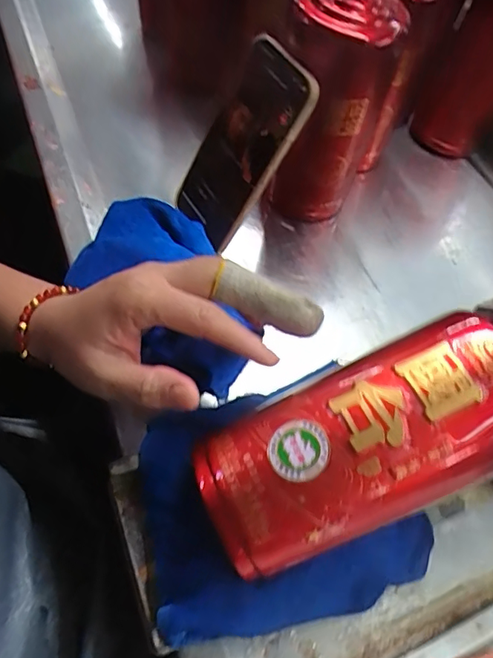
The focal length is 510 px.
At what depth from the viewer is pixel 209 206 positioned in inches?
16.81

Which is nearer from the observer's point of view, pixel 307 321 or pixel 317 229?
pixel 307 321

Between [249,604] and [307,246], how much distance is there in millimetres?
297

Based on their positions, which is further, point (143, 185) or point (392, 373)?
point (143, 185)

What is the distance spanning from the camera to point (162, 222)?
1.373 ft

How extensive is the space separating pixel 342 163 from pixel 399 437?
24.6 centimetres

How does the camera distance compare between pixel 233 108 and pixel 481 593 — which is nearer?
pixel 481 593

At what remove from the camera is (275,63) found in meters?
0.347

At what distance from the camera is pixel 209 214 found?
0.428m

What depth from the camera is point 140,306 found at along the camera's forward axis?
271mm

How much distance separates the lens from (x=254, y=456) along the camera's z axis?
246mm

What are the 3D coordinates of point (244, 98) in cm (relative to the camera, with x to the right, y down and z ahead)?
(-0.1, -16.7, 37.4)

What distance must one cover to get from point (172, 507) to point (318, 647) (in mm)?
116

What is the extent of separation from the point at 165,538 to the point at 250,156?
266mm

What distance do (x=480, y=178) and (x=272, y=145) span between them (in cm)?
26.7

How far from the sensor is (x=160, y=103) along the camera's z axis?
0.546 meters

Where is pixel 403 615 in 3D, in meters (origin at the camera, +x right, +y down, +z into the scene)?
(0.095, 0.172, 0.310)

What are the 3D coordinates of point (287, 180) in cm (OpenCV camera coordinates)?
(3.4, -12.3, 42.8)

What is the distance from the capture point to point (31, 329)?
0.309m

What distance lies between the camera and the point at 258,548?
24.0 centimetres

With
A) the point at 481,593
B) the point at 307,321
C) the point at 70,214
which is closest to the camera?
the point at 307,321

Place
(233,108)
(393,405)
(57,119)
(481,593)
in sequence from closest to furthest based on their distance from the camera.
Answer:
(393,405) < (481,593) < (233,108) < (57,119)

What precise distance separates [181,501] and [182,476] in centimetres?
1.4
